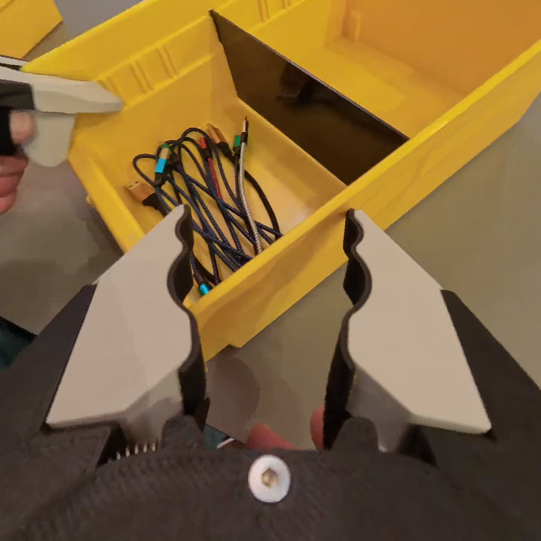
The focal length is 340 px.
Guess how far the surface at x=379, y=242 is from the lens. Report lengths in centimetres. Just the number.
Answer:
10.9
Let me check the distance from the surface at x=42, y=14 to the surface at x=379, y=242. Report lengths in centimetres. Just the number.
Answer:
54.4
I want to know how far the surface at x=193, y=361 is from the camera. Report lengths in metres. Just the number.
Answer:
0.073
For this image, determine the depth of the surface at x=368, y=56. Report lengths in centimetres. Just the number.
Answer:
29.9
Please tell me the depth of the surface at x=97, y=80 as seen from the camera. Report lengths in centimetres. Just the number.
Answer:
22.9
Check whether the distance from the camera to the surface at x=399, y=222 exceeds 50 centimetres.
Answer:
no
